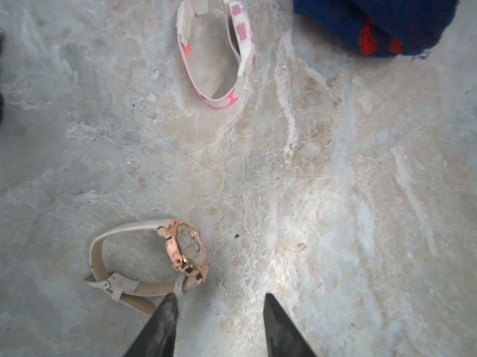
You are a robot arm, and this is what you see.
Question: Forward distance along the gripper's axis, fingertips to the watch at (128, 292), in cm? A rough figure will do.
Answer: Roughly 2 centimeters

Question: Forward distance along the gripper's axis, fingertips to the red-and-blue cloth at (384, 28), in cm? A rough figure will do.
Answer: Roughly 9 centimeters

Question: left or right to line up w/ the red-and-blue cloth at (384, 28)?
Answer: Right

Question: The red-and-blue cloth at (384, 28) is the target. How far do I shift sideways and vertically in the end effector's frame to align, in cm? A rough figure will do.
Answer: Right: 10 centimeters; up: 11 centimeters

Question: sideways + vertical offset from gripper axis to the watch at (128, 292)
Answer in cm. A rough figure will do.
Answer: Left: 6 centimeters; down: 2 centimeters

